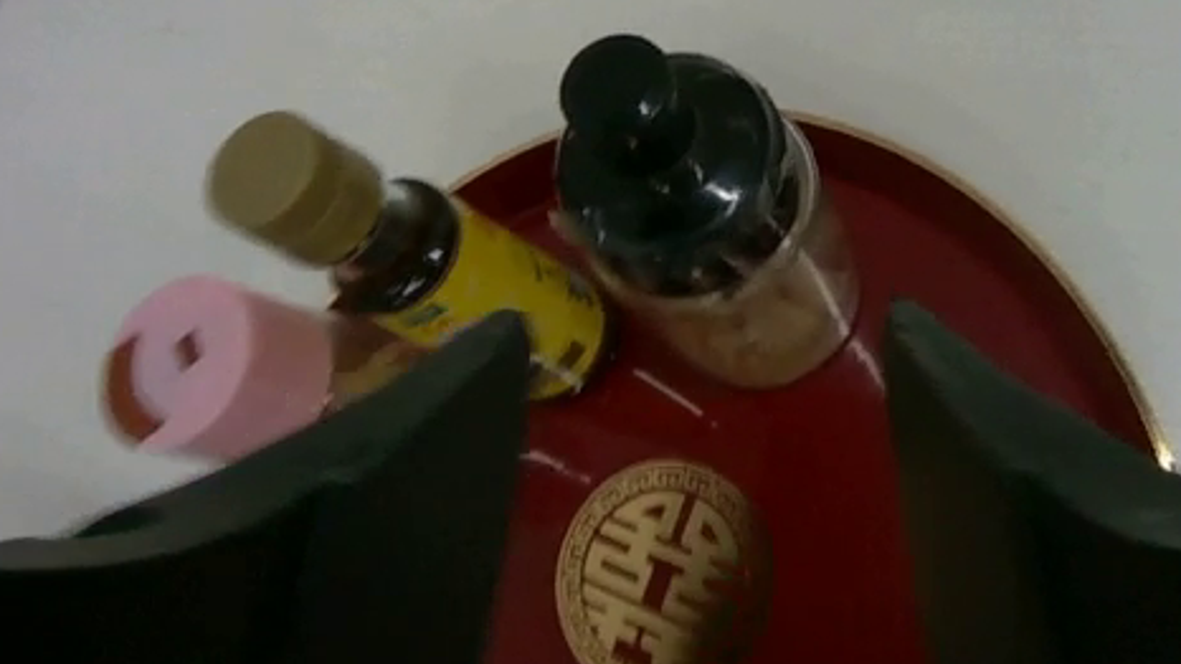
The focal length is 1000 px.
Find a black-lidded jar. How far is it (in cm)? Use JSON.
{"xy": [695, 209], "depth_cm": 22.5}
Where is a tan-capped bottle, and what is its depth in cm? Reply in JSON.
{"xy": [419, 264], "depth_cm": 24.3}
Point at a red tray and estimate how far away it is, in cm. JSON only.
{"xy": [708, 634], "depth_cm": 29.5}
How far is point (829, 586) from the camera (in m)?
0.292
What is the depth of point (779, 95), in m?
0.363
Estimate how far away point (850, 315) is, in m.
0.314
